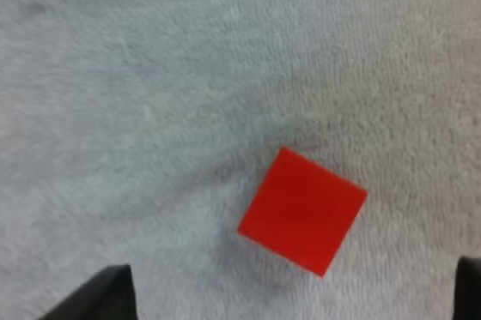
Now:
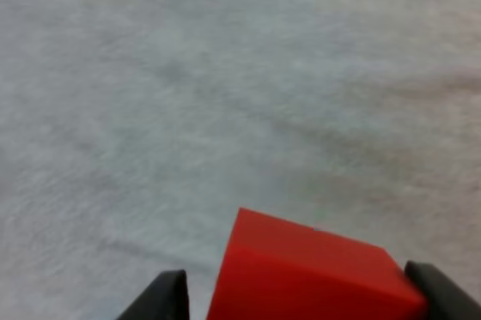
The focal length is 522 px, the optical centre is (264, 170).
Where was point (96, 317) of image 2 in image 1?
out of view
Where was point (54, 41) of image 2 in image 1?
out of view
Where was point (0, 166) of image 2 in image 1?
out of view
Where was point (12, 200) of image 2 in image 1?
out of view
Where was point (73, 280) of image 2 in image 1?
out of view
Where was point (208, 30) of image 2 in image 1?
out of view
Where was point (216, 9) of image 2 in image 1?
out of view
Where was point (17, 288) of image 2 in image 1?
out of view
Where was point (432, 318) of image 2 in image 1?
on the gripper
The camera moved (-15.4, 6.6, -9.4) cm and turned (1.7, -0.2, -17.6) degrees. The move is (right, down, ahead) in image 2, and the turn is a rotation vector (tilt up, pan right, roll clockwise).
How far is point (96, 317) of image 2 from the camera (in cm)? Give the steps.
In image 1: out of view, so can't triangulate
Depth ≈ 34.4 cm
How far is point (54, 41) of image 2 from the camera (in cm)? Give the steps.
In image 1: out of view, so can't triangulate
Depth ≈ 35.0 cm
